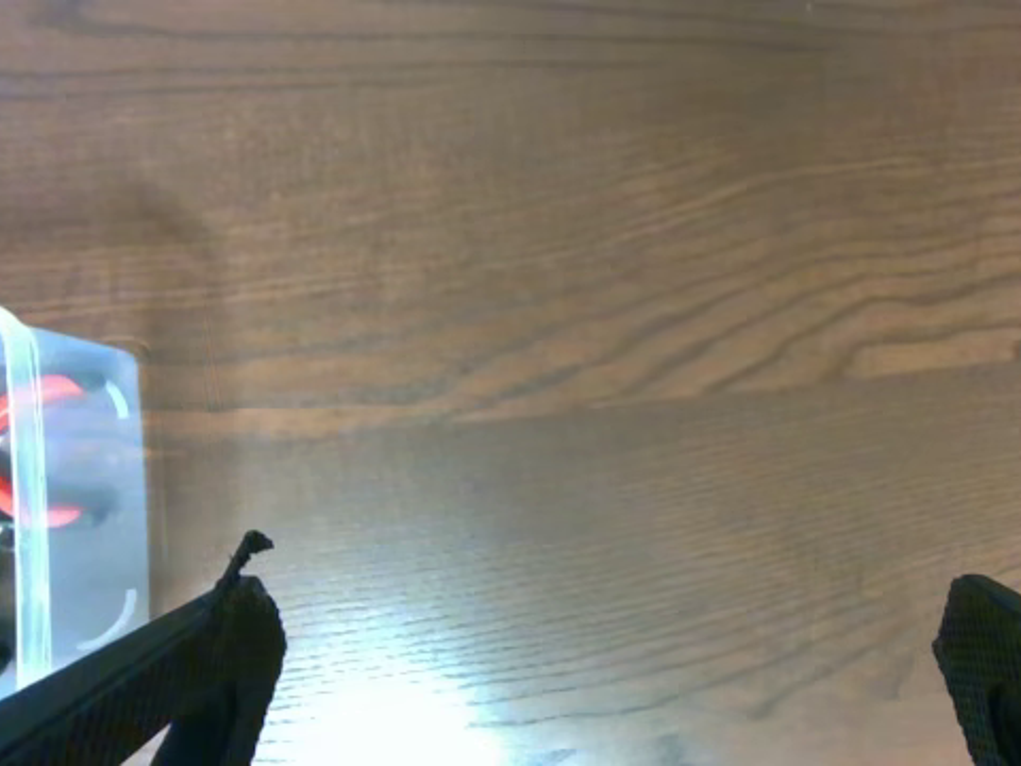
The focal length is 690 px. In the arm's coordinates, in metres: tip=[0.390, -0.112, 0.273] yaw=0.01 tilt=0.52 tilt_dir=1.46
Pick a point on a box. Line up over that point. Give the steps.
Box: at (37, 405)
Going straight down, the gripper lands at: (570, 491)
Offset right in the picture ≈ -0.218 m
Offset up in the picture ≈ 0.040 m
Picture right, in the arm's axes = (cos(yaw), sin(yaw)) = (cos(0.01), sin(0.01)) = (1.000, 0.010)
Picture up, in the arm's axes = (-sin(yaw), cos(yaw)) = (-0.010, 1.000)
Move = offset right * picture right + offset up * picture up = -0.218 * (1.000, 0.010) + 0.040 * (-0.010, 1.000) = (-0.218, 0.038) m
Target = tip + move = (0.390, -0.112) + (-0.218, 0.038) = (0.172, -0.074) m
Length of the move = sqrt((-0.218)^2 + 0.038^2) = 0.221 m
Lined up before the move (within 0.02 m)? 0.221 >= 0.02, so no
